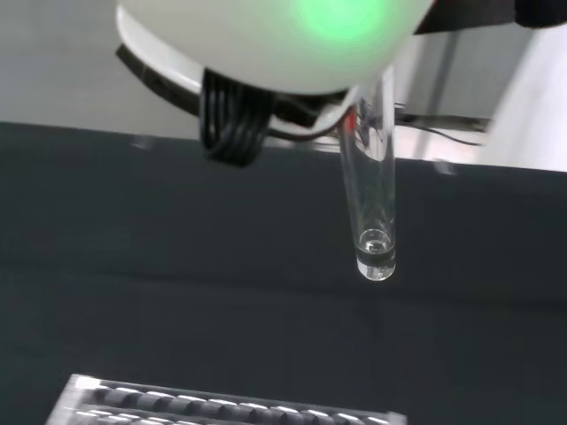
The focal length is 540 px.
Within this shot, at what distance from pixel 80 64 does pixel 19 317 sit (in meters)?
0.893

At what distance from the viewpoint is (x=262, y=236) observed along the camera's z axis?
2.289 feet

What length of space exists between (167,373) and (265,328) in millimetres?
110

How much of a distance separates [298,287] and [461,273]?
21.1 centimetres

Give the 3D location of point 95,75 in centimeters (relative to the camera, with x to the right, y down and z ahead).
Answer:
(-45.5, -32.9, 130.1)

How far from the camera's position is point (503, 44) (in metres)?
1.329

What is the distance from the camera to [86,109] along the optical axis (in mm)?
1356

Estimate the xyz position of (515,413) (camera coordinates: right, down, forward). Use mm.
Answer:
(218, 190, 519)

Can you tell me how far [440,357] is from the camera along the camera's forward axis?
56.5cm

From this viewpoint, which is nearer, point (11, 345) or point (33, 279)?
point (11, 345)

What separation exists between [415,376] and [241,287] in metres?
0.210

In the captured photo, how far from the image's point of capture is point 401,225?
75.1 centimetres

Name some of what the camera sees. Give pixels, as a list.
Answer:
- clear glass test tube [371, 195]
- rack [221, 404]

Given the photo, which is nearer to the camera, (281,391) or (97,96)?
(281,391)

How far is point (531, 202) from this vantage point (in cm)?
82.7

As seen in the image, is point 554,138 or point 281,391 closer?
point 281,391

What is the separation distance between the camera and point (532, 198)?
837mm

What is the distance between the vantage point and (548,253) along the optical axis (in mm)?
730
